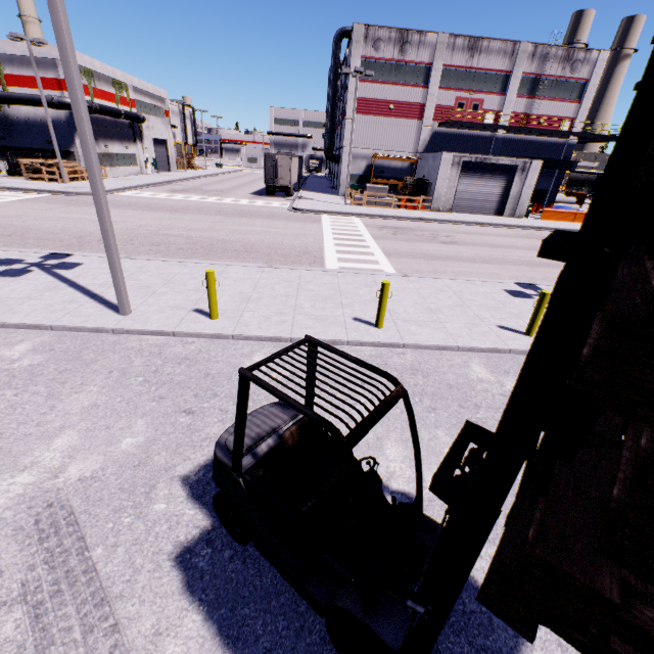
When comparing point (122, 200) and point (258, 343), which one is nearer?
point (258, 343)

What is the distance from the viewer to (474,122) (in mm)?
34125

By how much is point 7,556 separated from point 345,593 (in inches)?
135

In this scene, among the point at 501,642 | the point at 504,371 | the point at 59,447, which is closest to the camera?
the point at 501,642

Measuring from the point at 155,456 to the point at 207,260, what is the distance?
9.84 meters

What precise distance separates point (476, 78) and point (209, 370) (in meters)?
40.5

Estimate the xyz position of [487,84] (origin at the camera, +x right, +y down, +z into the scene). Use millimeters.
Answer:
(16150, -24353, 32812)

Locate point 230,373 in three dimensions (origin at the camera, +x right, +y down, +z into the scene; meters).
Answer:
(-1.85, 0.89, 6.27)

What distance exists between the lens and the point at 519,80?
1277 inches

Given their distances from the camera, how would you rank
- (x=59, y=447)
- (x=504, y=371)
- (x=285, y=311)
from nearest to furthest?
1. (x=59, y=447)
2. (x=504, y=371)
3. (x=285, y=311)

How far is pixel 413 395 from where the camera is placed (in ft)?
19.9

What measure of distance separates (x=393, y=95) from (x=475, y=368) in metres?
35.6

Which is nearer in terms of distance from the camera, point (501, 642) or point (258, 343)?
point (501, 642)

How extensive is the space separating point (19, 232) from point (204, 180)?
115 ft

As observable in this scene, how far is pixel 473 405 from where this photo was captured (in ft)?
19.6

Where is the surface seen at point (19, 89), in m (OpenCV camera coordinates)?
(-29.17, -22.57, 31.06)

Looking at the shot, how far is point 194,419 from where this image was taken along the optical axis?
513cm

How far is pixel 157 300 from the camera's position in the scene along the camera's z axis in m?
8.59

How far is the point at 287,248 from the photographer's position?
1544 centimetres

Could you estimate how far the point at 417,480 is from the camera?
294 centimetres

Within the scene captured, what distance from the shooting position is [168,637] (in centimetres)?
284

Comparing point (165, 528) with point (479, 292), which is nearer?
point (165, 528)

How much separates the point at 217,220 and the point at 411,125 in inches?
997
